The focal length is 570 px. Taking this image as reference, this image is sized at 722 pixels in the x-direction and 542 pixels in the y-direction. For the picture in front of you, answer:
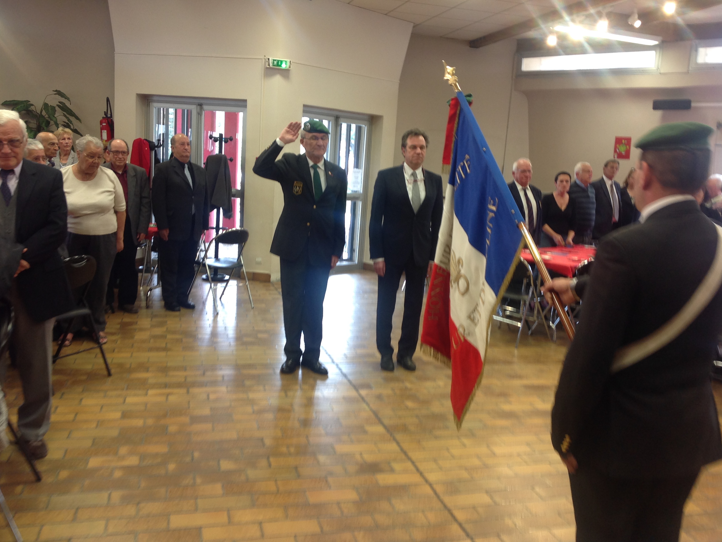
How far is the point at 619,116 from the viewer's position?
909 centimetres

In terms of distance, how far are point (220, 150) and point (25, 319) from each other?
505 centimetres

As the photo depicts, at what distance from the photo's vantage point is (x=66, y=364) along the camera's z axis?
13.7ft

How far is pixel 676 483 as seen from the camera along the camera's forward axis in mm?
1502

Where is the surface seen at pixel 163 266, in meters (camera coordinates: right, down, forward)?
(-2.01, -0.04, 5.81)

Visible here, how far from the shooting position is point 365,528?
2.43m

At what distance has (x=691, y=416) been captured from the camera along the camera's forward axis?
4.75ft

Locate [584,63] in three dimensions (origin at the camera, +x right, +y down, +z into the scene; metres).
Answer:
(3.47, -3.23, 8.86)

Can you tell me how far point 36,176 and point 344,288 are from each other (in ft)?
16.5

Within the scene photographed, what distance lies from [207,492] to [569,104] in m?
8.92

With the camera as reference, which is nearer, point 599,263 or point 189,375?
point 599,263

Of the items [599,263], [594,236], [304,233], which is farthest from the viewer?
[594,236]

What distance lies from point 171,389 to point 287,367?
829mm

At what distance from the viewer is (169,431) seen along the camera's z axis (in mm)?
3224

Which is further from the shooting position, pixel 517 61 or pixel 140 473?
pixel 517 61

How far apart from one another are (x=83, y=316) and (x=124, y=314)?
34.0 inches

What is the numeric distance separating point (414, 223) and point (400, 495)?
206cm

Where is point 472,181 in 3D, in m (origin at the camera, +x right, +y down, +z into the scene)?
(0.46, -0.36, 2.33)

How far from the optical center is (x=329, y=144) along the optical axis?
8.16 meters

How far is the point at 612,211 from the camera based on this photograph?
6.92m

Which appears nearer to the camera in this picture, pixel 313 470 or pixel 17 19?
pixel 313 470

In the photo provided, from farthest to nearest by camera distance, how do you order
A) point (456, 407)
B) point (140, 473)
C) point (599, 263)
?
point (140, 473)
point (456, 407)
point (599, 263)

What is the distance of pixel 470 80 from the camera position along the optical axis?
9352 mm
